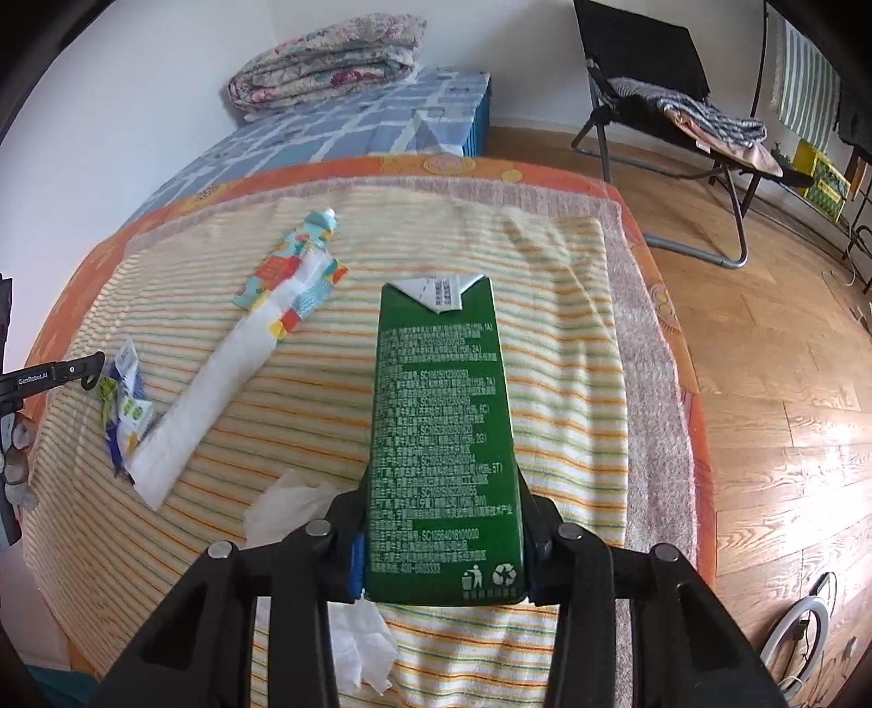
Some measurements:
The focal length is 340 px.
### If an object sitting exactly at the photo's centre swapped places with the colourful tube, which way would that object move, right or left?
Left.

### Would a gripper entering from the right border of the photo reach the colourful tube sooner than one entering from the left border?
No.

